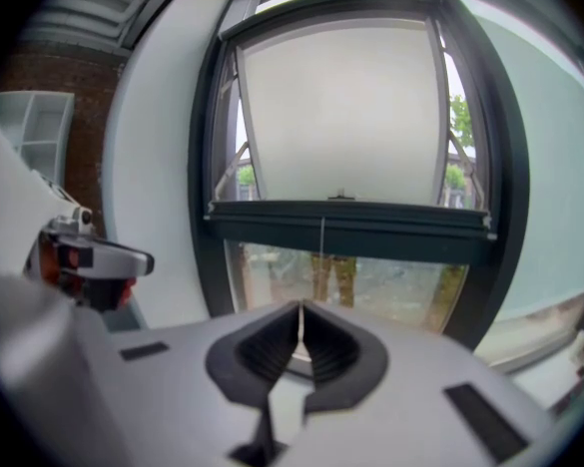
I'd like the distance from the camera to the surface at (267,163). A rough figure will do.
approx. 68 cm
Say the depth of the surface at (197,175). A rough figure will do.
approx. 46 cm
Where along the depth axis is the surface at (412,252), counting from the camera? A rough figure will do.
approx. 28 cm
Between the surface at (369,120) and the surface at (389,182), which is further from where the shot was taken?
the surface at (389,182)
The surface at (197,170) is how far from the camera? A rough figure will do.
approx. 45 cm
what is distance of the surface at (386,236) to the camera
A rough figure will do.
approx. 30 cm
